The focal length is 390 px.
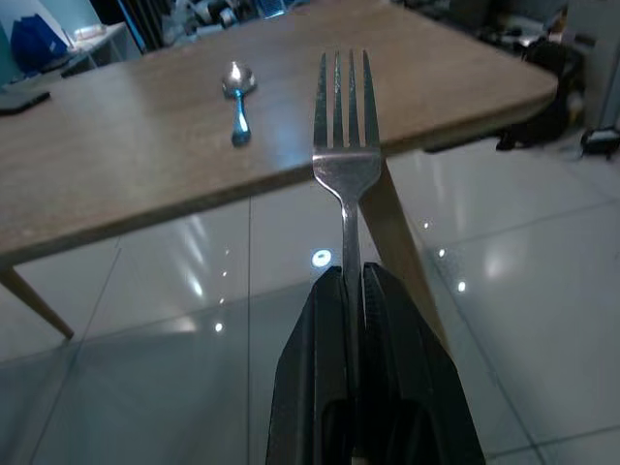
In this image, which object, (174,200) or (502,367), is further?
(502,367)

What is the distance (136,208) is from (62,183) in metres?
0.128

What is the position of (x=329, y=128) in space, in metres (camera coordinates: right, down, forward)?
(0.008, -0.037, 0.145)

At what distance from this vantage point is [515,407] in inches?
32.40

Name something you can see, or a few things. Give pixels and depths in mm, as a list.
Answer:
- silver fork (339, 146): 137 mm

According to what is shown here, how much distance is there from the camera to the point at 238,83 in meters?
0.424

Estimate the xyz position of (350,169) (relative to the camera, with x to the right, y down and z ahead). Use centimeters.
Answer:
(1.4, -2.0, 13.0)

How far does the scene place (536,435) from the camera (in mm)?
781

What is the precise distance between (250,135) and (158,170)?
0.084m

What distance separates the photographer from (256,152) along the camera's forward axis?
0.316 metres

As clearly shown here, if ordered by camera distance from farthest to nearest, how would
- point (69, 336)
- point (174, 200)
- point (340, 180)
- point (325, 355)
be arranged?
1. point (69, 336)
2. point (174, 200)
3. point (340, 180)
4. point (325, 355)

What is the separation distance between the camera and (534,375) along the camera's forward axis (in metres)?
0.855

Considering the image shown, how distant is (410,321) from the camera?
8.0cm

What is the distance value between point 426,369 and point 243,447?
955 mm

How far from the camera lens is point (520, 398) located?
83.2 centimetres

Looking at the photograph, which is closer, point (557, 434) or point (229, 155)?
point (229, 155)

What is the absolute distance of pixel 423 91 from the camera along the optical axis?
33.0 centimetres

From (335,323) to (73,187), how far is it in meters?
0.355
